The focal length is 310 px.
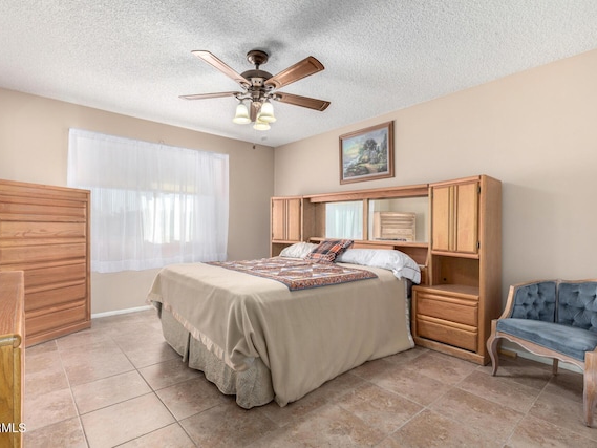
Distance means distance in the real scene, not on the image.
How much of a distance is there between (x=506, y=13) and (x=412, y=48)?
2.18 feet

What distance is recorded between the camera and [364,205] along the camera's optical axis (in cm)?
443

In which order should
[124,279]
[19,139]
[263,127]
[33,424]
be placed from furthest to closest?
[124,279], [19,139], [263,127], [33,424]

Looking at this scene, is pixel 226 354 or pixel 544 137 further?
pixel 544 137

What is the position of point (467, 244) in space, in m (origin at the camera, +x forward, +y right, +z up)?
(3.08, 1.65, -0.21)

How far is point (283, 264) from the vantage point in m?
3.59

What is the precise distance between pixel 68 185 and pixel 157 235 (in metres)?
1.29

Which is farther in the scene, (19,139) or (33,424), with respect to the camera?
(19,139)

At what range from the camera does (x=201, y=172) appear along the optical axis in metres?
5.07

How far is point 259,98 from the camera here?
272 centimetres

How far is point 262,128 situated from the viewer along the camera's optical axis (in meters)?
2.90

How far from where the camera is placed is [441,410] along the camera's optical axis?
2202 millimetres

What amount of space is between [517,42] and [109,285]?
531 centimetres

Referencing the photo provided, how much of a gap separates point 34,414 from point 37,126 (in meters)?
3.29

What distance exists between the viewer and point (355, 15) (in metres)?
2.26

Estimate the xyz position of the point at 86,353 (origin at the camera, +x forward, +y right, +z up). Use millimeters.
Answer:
(2996, -2129, -1293)

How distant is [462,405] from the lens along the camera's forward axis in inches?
89.6

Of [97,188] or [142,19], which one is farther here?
[97,188]

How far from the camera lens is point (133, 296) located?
14.5 feet

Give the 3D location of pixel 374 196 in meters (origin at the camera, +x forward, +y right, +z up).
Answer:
(4.30, 1.04, 0.38)

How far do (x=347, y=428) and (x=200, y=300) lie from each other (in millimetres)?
1429

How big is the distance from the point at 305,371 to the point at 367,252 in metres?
1.77

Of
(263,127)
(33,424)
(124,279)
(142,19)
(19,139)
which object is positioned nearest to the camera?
(33,424)
